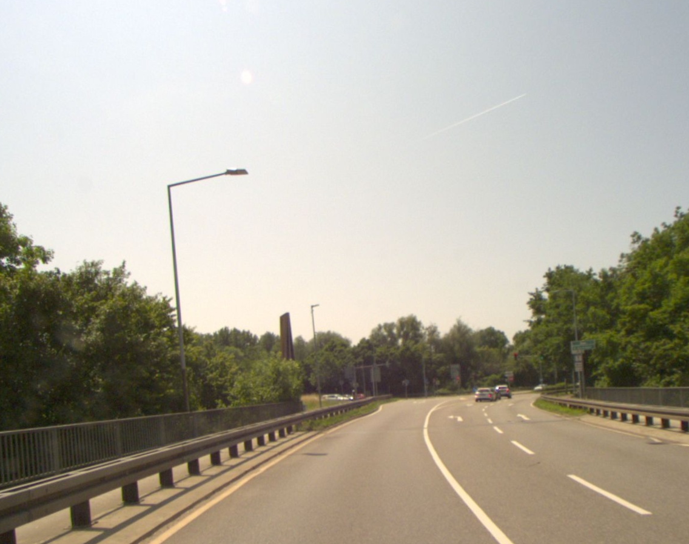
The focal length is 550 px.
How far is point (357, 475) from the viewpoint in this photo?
9.09m

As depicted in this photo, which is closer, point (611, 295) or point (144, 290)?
point (144, 290)

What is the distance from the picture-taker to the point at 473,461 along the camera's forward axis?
33.8 ft

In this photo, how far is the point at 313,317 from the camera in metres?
43.5

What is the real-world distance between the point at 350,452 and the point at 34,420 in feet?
30.7

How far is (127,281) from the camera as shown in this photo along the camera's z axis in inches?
841

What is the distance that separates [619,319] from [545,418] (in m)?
23.2

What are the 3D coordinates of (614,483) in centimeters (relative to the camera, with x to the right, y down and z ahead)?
(411, 318, 787)

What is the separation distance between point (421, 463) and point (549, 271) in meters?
52.4

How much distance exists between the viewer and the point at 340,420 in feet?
81.9

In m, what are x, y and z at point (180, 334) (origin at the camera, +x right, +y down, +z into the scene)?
(-6.22, 2.42, 21.02)

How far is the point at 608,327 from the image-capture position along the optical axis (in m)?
35.9

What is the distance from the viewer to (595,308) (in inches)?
1536

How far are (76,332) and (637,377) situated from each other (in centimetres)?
3671

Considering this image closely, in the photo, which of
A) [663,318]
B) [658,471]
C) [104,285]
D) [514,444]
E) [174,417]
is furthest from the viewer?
[663,318]

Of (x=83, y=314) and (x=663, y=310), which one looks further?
(x=663, y=310)

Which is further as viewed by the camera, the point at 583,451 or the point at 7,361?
the point at 7,361

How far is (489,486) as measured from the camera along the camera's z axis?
7783 millimetres

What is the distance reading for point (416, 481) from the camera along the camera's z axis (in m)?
8.42

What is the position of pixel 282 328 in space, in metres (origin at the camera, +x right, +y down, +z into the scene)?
(-8.40, 7.81, 74.59)

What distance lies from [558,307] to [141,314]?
37.3m

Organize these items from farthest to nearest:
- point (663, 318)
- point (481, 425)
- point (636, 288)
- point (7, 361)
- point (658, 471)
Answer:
point (636, 288) → point (663, 318) → point (481, 425) → point (7, 361) → point (658, 471)

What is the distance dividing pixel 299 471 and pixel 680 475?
6.98 m
